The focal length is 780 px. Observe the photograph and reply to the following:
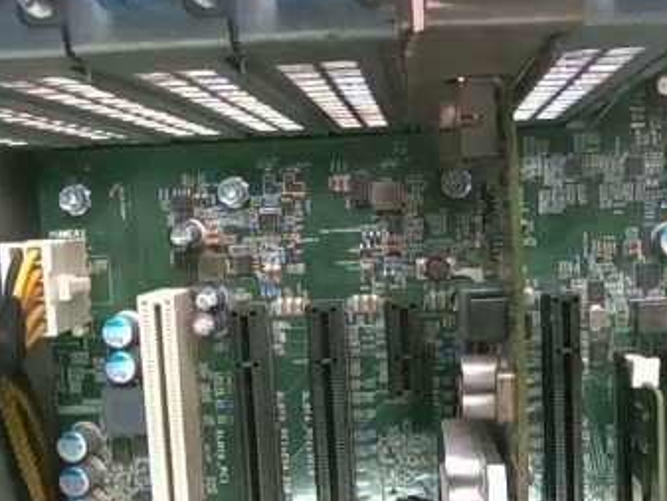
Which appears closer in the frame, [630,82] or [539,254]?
[630,82]

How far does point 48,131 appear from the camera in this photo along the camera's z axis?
17.3 centimetres

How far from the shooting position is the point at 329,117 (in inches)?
6.80

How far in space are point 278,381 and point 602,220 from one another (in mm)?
96

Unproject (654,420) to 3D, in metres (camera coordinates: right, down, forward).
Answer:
(0.080, 0.043, 0.185)

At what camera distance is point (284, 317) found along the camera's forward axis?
21.0cm

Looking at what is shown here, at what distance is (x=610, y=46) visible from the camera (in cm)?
10.6

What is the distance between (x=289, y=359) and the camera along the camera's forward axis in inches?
8.27

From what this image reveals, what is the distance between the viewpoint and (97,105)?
0.470ft

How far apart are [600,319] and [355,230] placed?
2.71 inches

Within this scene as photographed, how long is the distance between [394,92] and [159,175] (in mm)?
90

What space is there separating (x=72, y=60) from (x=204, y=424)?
12.9 cm

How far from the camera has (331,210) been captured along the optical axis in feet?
0.680

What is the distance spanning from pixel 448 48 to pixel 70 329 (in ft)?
0.484

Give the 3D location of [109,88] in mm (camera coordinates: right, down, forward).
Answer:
(-34, -25, 126)

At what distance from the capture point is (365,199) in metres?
0.206

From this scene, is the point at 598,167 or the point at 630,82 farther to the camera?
the point at 598,167

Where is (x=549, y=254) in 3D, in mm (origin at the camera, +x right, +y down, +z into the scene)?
(57, 1, 200)

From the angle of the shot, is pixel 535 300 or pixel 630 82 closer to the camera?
pixel 630 82

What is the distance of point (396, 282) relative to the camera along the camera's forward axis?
0.675 feet

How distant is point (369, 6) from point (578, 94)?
64 millimetres
